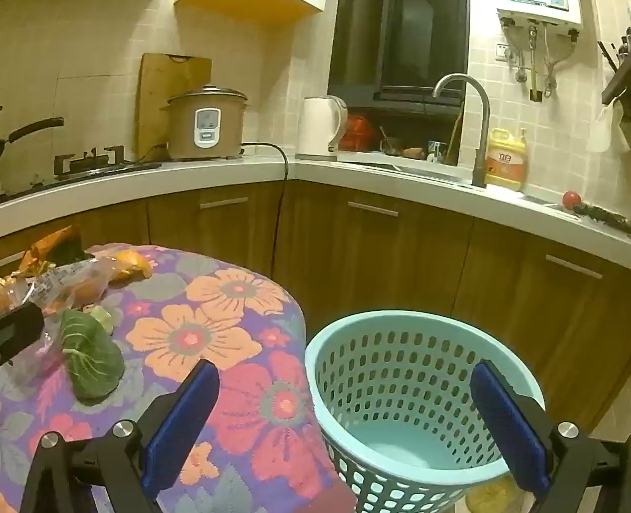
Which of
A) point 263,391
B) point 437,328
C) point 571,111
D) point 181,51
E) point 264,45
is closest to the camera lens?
point 263,391

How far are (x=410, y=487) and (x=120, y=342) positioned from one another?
10.90 inches

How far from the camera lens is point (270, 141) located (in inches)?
53.99

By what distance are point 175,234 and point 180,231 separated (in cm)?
1.4

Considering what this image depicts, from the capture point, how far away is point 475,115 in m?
0.999

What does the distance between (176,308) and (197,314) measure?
0.029 meters

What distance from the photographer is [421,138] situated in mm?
1219

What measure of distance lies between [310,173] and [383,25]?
3.347 feet

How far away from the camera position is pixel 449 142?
111.9 centimetres

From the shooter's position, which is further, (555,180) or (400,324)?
(555,180)

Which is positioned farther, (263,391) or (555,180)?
(555,180)

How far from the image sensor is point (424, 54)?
1120 mm

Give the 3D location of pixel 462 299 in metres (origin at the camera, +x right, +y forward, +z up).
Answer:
(0.343, 0.658, -0.097)

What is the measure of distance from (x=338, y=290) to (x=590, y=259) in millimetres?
673

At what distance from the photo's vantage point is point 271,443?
15.4 cm

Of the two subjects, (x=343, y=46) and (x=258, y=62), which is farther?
(x=343, y=46)

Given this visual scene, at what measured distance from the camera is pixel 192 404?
82 mm

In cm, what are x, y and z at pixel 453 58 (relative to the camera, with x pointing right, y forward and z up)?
(56.0, 103.1, 87.5)

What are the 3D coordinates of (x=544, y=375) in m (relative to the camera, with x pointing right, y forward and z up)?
(0.545, 0.543, -0.277)

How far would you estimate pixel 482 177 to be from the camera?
0.898 meters

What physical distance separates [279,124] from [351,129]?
0.330 m

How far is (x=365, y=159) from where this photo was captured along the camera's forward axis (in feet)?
4.132

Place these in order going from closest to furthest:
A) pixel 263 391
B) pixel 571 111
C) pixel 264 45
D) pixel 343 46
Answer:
pixel 263 391
pixel 571 111
pixel 264 45
pixel 343 46
